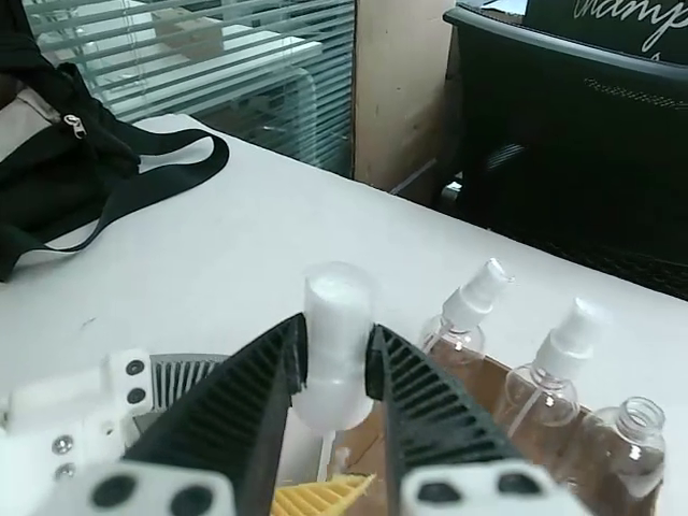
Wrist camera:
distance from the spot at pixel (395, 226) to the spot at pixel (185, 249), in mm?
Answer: 243 mm.
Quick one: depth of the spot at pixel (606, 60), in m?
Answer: 0.495 m.
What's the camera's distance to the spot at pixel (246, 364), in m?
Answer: 0.111 m.
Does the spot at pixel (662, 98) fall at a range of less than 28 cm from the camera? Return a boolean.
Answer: False
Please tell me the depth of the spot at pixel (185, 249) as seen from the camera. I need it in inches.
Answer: 21.0 in.
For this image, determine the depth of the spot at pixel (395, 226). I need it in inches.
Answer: 23.1 in.
